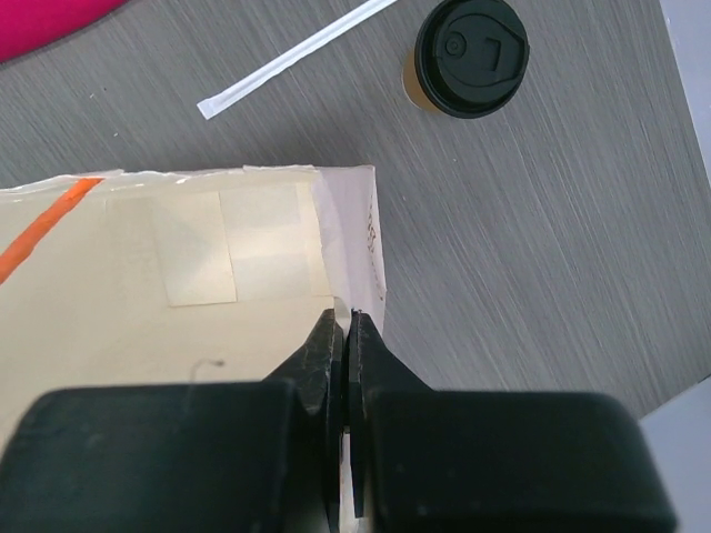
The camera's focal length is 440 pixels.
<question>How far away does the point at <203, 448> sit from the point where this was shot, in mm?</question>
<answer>It's about 32 millimetres away.</answer>
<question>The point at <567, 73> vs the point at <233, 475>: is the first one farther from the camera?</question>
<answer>yes</answer>
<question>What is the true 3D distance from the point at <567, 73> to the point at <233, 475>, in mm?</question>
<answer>Just about 511 millimetres.</answer>
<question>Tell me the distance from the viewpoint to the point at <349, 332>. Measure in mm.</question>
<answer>Depth: 117 millimetres.</answer>
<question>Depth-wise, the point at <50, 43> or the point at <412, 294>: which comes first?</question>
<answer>It's the point at <50, 43>.</answer>
